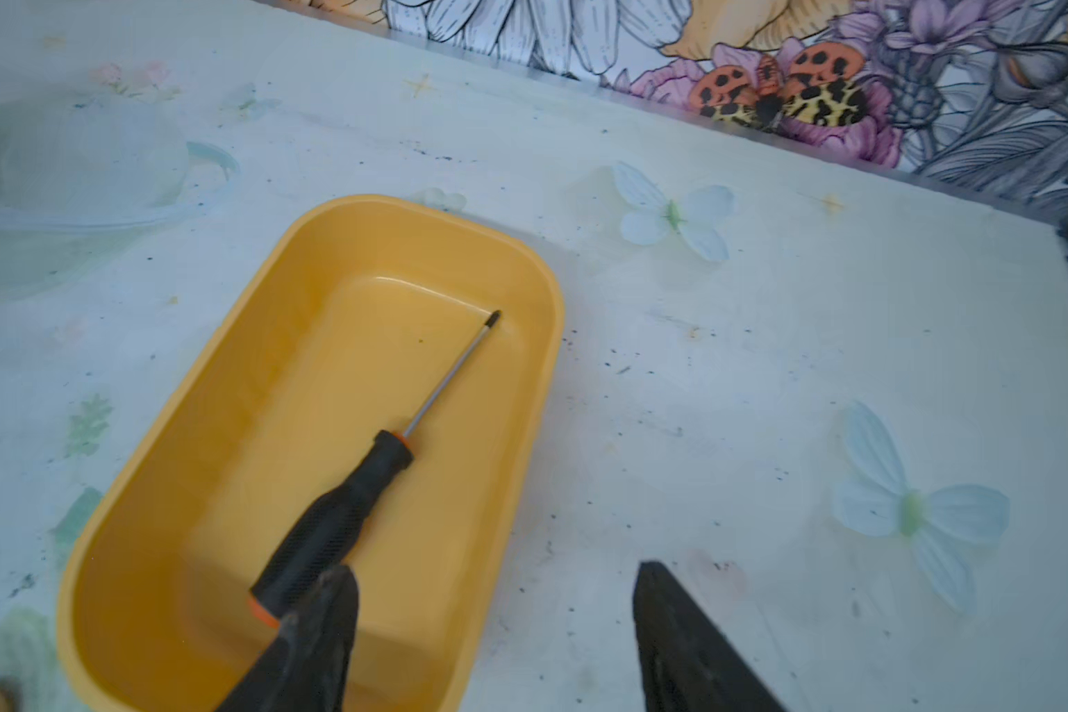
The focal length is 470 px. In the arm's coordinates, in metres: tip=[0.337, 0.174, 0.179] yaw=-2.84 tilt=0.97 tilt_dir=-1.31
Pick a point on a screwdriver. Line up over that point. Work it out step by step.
Screwdriver: pixel (348, 517)
Where the gripper would land: (473, 589)
Offset right in the picture: about -0.062 m
Offset up in the picture: about 0.030 m
Picture right, in the arm's axes = (cos(yaw), sin(yaw)) = (cos(-2.84), sin(-2.84)) = (-0.955, -0.297)
Picture up, in the arm's axes = (-sin(yaw), cos(yaw)) = (0.297, -0.955)
Move = offset right * picture right + offset up * picture up = -0.062 * (-0.955, -0.297) + 0.030 * (0.297, -0.955) = (0.068, -0.010) m
Target = tip + move = (0.337, 0.174) + (0.068, -0.010) = (0.405, 0.164) m
Distance to move = sqrt(0.068^2 + (-0.010)^2) = 0.069 m
Lined up already (within 0.02 m)? 0.069 >= 0.02, so no
